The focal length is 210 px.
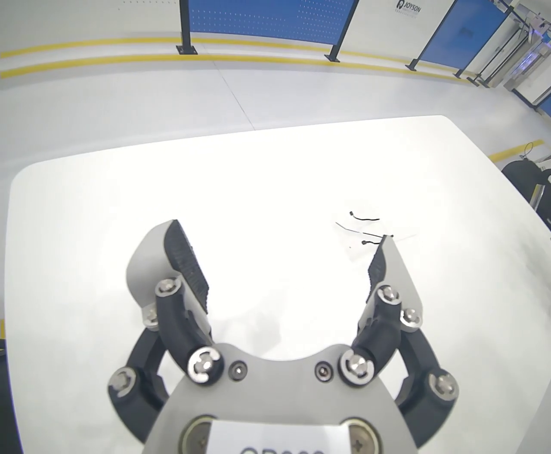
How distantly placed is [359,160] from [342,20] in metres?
2.313

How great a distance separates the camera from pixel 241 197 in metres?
0.287

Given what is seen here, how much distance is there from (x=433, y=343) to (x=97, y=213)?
17.36 inches

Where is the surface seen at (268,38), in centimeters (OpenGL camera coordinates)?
(-11.0, 165.5, -172.9)

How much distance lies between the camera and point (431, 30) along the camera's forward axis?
2180mm

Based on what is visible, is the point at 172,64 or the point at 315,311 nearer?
the point at 315,311

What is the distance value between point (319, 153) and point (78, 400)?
1.403 feet

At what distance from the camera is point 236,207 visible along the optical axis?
277 millimetres

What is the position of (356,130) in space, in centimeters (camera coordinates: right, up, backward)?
(16.4, 21.1, -44.3)

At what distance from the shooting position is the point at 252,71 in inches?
63.30

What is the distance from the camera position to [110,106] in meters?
1.062

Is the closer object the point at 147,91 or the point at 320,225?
the point at 320,225

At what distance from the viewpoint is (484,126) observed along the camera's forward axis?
7.831ft

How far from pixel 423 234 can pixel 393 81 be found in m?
2.714

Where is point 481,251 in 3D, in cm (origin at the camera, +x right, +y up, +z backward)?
(37.3, -4.6, -36.2)

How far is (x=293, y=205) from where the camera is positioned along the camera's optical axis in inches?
11.95

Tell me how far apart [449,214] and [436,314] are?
0.214m

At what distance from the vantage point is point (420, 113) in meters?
2.031

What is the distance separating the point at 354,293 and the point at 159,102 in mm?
1477

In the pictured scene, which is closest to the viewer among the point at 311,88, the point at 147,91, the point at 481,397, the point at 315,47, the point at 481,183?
the point at 481,397

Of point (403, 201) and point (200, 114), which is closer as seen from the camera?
point (403, 201)

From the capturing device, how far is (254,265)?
0.245 metres

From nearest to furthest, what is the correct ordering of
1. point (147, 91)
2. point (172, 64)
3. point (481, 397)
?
point (481, 397) → point (147, 91) → point (172, 64)
